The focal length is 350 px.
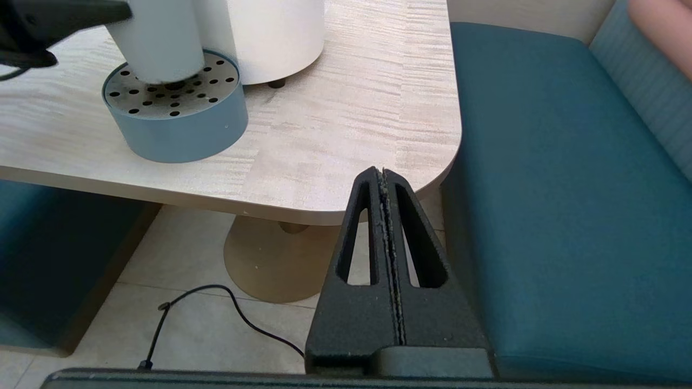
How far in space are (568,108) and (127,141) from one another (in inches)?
38.20

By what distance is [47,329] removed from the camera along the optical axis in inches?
30.23

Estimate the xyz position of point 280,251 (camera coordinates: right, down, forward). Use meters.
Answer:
(-0.198, 0.166, 1.059)

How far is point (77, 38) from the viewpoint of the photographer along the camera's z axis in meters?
0.461

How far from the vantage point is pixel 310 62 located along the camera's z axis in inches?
15.89

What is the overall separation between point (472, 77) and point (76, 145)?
932mm

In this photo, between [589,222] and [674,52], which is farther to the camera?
[674,52]

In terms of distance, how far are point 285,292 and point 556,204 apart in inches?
27.55

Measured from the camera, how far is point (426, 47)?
1.448 feet

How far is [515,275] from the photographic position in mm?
577

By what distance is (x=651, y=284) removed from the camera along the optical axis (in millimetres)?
572

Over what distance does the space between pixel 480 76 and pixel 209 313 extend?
3.240 feet

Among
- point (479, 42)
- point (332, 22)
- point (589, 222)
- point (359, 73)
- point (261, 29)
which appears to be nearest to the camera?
point (261, 29)

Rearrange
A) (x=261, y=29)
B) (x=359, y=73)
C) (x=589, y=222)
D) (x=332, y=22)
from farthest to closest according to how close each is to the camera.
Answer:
(x=589, y=222)
(x=332, y=22)
(x=359, y=73)
(x=261, y=29)

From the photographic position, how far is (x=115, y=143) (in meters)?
0.325

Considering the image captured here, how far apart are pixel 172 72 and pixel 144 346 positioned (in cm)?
83.6

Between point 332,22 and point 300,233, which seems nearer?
point 332,22

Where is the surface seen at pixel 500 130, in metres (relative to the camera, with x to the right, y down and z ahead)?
(0.364, -0.156, 0.822)

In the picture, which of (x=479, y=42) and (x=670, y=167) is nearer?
(x=670, y=167)

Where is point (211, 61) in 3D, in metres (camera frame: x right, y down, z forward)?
(-0.132, -0.132, 0.342)

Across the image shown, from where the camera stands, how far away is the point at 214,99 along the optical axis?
30.1cm

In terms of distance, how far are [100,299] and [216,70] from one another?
87.5 centimetres

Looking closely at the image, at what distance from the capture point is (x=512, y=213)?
25.98 inches
